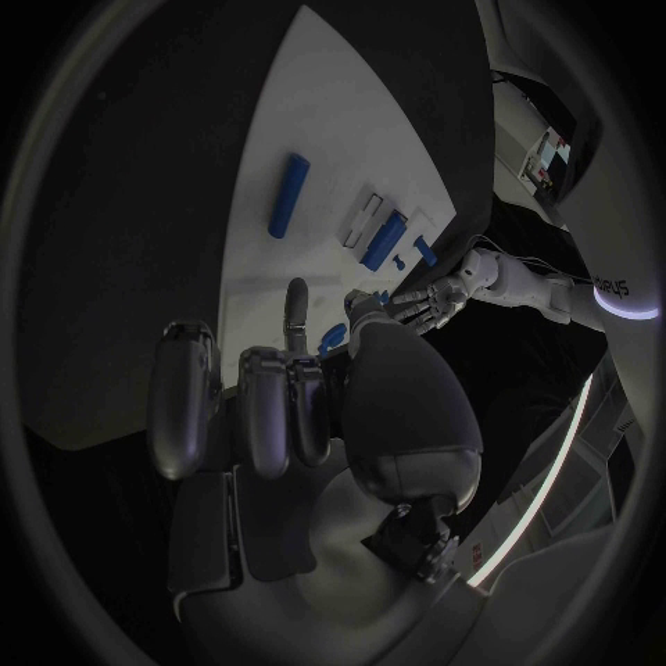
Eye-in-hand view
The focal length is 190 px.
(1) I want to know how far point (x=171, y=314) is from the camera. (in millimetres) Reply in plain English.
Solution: In camera coordinates, point (x=171, y=314) has a depth of 138 mm.
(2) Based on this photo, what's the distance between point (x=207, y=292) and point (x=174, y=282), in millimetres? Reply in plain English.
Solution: The distance from point (x=207, y=292) to point (x=174, y=282) is 33 mm.
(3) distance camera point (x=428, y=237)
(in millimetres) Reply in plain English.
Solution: Point (x=428, y=237) appears at a camera distance of 311 mm.
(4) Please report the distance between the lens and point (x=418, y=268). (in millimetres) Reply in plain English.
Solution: The camera sees point (x=418, y=268) at a depth of 416 mm.
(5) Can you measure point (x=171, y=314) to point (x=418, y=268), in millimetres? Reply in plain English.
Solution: As the crow flies, point (x=171, y=314) to point (x=418, y=268) is 473 mm.
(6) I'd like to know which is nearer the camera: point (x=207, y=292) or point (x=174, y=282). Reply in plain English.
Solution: Comparing point (x=207, y=292) and point (x=174, y=282), the smaller distance from the camera belongs to point (x=174, y=282).
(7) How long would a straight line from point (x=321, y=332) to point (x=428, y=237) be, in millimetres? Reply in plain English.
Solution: The real-world distance between point (x=321, y=332) and point (x=428, y=237) is approximately 255 mm.
